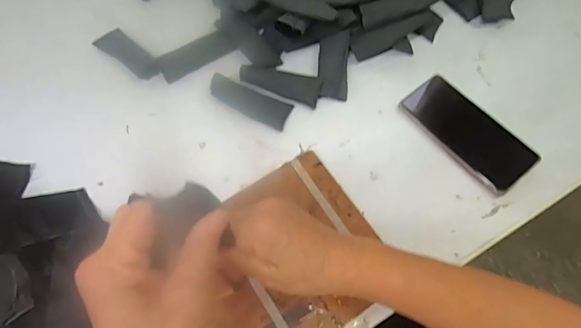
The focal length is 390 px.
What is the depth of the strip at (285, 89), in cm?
50.5
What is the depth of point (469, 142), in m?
0.48
